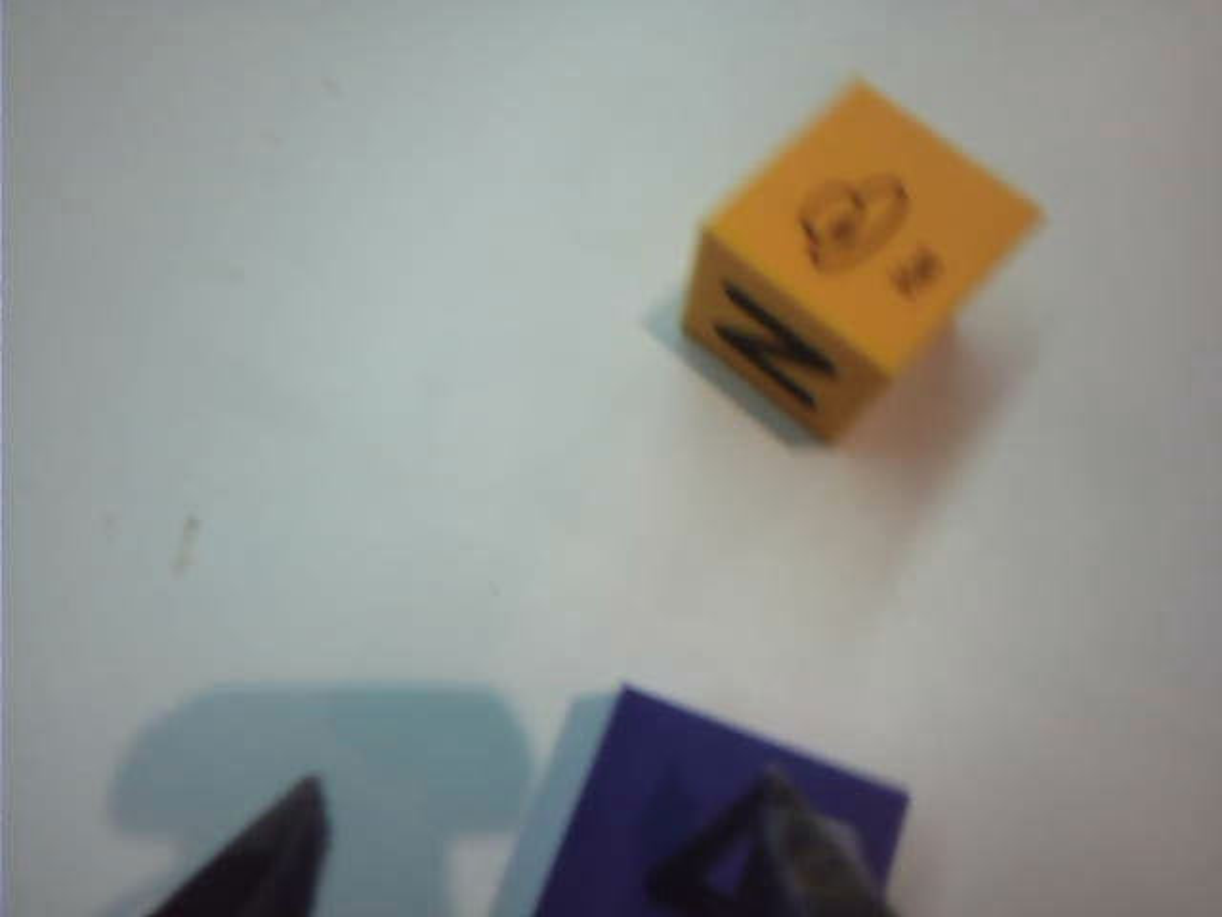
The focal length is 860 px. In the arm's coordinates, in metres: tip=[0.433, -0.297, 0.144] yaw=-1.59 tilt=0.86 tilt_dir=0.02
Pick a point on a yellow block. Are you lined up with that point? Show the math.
Yellow block: pixel (846, 253)
Spot straight below the gripper: (579, 799)
Gap right in the image ≈ 0.048 m
Gap up in the image ≈ 0.102 m
Image right, in the arm's axes = (cos(yaw), sin(yaw)) = (cos(-1.59), sin(-1.59)) = (-0.019, -1.000)
Image up, in the arm's axes = (-sin(yaw), cos(yaw)) = (1.000, -0.019)
Move = gap right × image right + gap up × image up = 0.048 × (-0.019, -1.000) + 0.102 × (1.000, -0.019) = (0.101, -0.050) m
Goal = tip + move = (0.433, -0.297) + (0.101, -0.050) = (0.534, -0.347) m
Length of the move = √(0.101² + (-0.050)²) = 0.113 m
Lined up (within 0.02 m)? 0.113 ≥ 0.02, so no
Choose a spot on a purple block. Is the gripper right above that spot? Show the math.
Purple block: pixel (673, 765)
Spot straight below the gripper: (579, 799)
Gap right in the image ≈ 0.015 m
Gap up in the image ≈ 0.006 m
Image right, in the arm's axes = (cos(yaw), sin(yaw)) = (cos(-1.59), sin(-1.59)) = (-0.019, -1.000)
Image up, in the arm's axes = (-sin(yaw), cos(yaw)) = (1.000, -0.019)
Move = gap right × image right + gap up × image up = 0.015 × (-0.019, -1.000) + 0.006 × (1.000, -0.019) = (0.006, -0.015) m
Goal = tip + move = (0.433, -0.297) + (0.006, -0.015) = (0.439, -0.312) m
Length of the move = √(0.006² + (-0.015)²) = 0.016 m
Lined up (within 0.02 m)? 0.016 < 0.02, so yes
